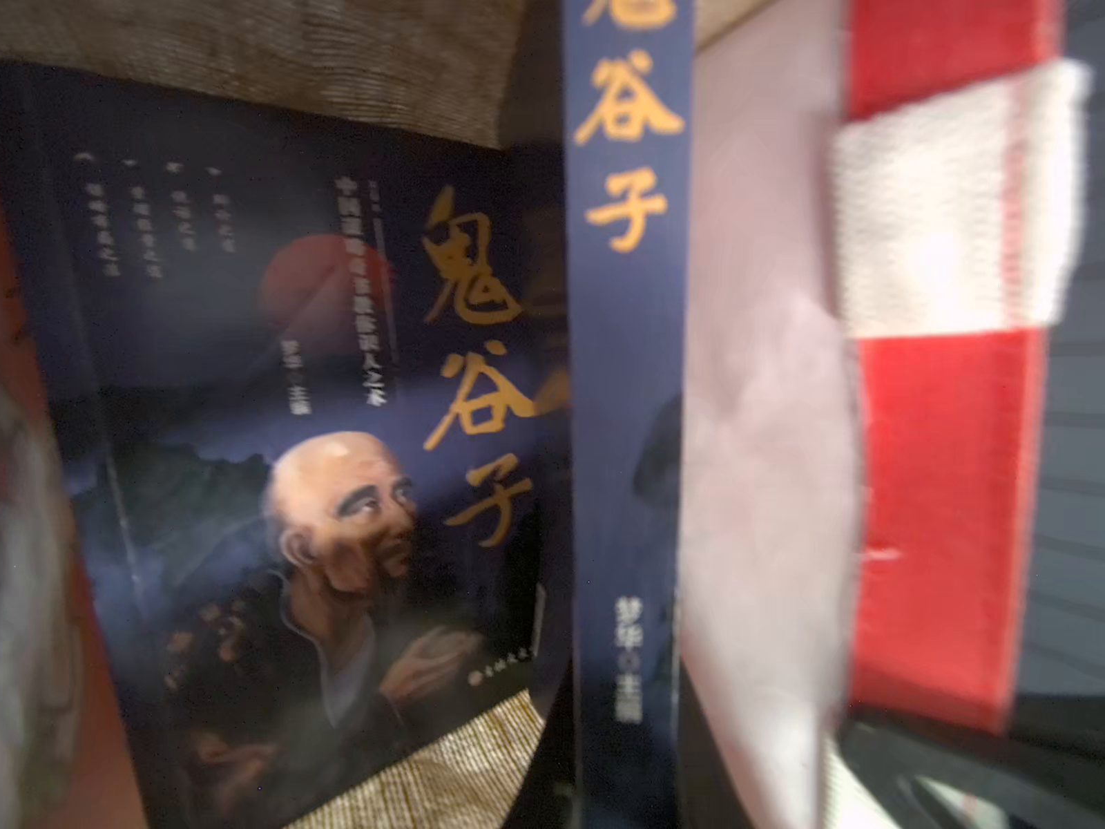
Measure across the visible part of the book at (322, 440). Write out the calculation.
Actual span ≈ 18.1 cm
Endpoints: (242, 103), (398, 759)
Span in pixels = √((398 - 242)² + (759 - 103)²) = 674 px
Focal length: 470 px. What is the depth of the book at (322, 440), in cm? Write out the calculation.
Distance from the camera = focal length × actual span / span in pixels = 470 × 18.1 / 674 = 12.6 cm
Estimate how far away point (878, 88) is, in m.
0.081
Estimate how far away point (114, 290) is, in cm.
10.4
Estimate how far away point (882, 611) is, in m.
0.095
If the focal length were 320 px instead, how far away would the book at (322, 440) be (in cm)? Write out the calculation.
Distance from the camera = focal length × actual span / span in pixels = 320 × 18.1 / 674 = 8.6 cm
